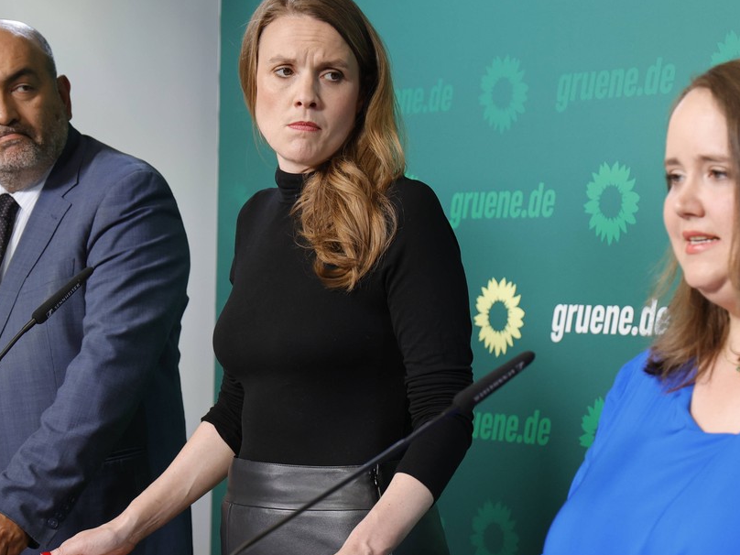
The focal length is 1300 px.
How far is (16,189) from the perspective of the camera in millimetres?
3038

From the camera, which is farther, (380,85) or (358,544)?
(380,85)

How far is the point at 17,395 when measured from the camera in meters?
2.75

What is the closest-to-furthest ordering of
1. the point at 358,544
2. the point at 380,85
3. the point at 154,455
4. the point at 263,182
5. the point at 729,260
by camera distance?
the point at 729,260, the point at 358,544, the point at 380,85, the point at 154,455, the point at 263,182

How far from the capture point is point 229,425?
7.93 feet

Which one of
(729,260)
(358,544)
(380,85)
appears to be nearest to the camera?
(729,260)

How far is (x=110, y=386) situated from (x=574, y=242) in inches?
47.5

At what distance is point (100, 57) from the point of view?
4.51m

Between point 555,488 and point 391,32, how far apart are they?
1439mm

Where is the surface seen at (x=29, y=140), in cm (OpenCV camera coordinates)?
(-77, -31, 297)

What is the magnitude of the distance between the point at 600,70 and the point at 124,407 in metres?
1.40

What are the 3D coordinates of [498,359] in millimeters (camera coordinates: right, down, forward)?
(335, 213, 3354)

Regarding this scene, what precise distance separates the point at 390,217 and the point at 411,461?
0.41m

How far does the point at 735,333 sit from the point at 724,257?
0.40 feet

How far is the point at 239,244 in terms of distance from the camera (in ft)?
8.02

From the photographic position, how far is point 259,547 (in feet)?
6.91

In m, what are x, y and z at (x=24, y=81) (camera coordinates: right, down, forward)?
(-0.80, -0.45, 3.03)

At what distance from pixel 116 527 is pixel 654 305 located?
1.31 m

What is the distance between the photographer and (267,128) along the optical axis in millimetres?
2293

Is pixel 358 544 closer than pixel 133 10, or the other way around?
pixel 358 544

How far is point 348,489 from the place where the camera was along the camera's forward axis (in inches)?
81.1

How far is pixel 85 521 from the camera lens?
270 centimetres

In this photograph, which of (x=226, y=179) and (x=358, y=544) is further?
(x=226, y=179)
